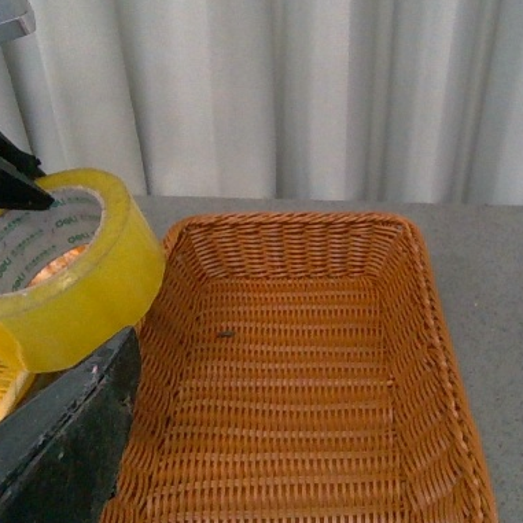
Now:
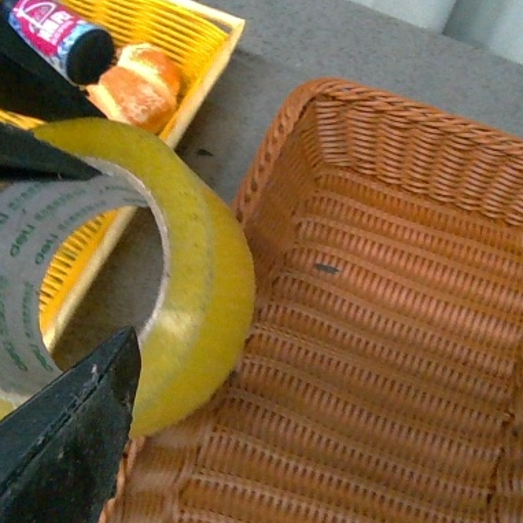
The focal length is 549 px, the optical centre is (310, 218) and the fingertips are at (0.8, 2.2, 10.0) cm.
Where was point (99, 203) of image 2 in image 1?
[51, 248]
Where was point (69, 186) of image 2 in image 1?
[34, 223]
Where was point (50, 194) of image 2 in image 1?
[21, 232]
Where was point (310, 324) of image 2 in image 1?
[222, 369]
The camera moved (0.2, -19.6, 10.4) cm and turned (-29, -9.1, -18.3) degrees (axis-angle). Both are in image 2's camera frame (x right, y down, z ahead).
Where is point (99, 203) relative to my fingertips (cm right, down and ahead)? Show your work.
Same point in image 1: (51, 248)
Lens distortion: small
Corrected for the turn = (51, 248) rotated by (29, 9.1, 18.3) degrees = (174, -117)
Disparity in y = -117 - 203 = -320 px
Pixels from centre = -117 - 218 = -335 px
Depth = (focal length * move down - pixels from centre * move ahead) / disparity = (549 * (-19.6) - (-335) * 10.4) / (-320) = (-10760.4 - (-3484)) / (-320) = -7276.4 / (-320) = 22.7 cm
Right of the camera = (x - centre x) * depth / focal length = (99 - 310) * 22.7 / 549 = -8.7 cm
Down from the camera = (y - centre y) * depth / focal length = (203 - 218) * 22.7 / 549 = -0.6 cm
From the fingertips = (right, down, depth) - fingertips = (-8.7, -0.6, 22.7) - (0.8, 2.2, 10.0) = (-9.5, -2.8, 12.7) cm
Between the fingers? no
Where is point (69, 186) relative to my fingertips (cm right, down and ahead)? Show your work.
Same point in image 1: (34, 223)
Lens distortion: small
Corrected for the turn = (34, 223) rotated by (29, 9.1, 18.3) degrees = (160, -154)
Disparity in y = -154 - 186 = -340 px
Pixels from centre = -154 - 218 = -372 px
Depth = (focal length * move down - pixels from centre * move ahead) / disparity = (549 * (-19.6) - (-372) * 10.4) / (-340) = (-10760.4 - (-3868.8)) / (-340) = -6891.6 / (-340) = 20.3 cm
Right of the camera = (x - centre x) * depth / focal length = (69 - 310) * 20.3 / 549 = -8.9 cm
Down from the camera = (y - centre y) * depth / focal length = (186 - 218) * 20.3 / 549 = -1.2 cm
From the fingertips = (right, down, depth) - fingertips = (-8.9, -1.2, 20.3) - (0.8, 2.2, 10.0) = (-9.7, -3.4, 10.3) cm
Between the fingers? no
